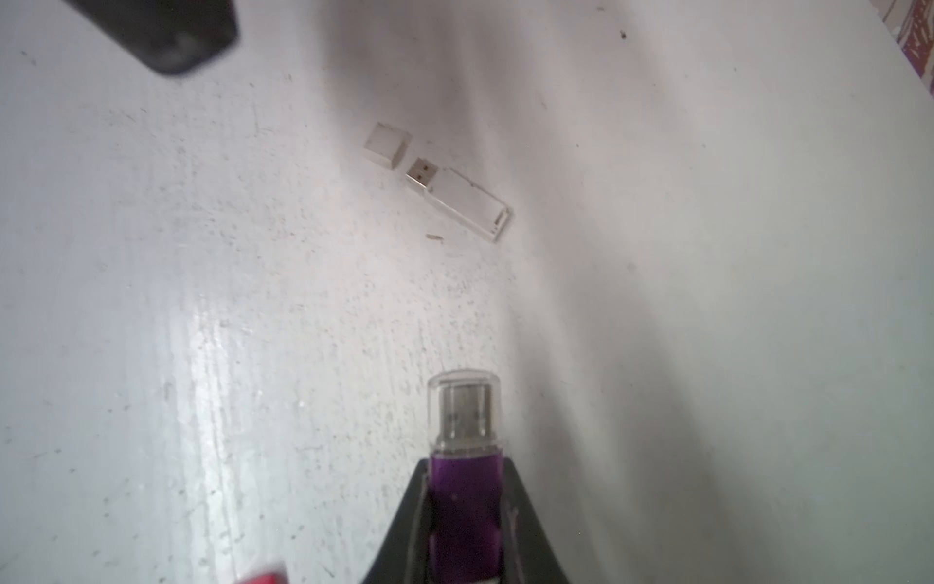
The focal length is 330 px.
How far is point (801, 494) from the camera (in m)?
0.161
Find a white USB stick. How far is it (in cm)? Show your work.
Pixel: (442, 185)
Opposite edges: (412, 166), (503, 226)
Size in pixels = √((503 - 412)² + (226 - 166)²) = 109 px
Actual size ≈ 5.4 cm
Depth = focal length · actual size / size in pixels = 330 · 5.4 / 109 = 16.3 cm
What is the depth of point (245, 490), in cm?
12.5
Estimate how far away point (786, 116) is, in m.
0.229
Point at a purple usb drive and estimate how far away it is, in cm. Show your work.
Pixel: (465, 471)
Opposite edges: (429, 477), (502, 476)
Size in pixels = √((502 - 429)² + (477 - 476)²) = 73 px
Actual size ≈ 1.7 cm
Depth = focal length · actual size / size in pixels = 330 · 1.7 / 73 = 7.7 cm
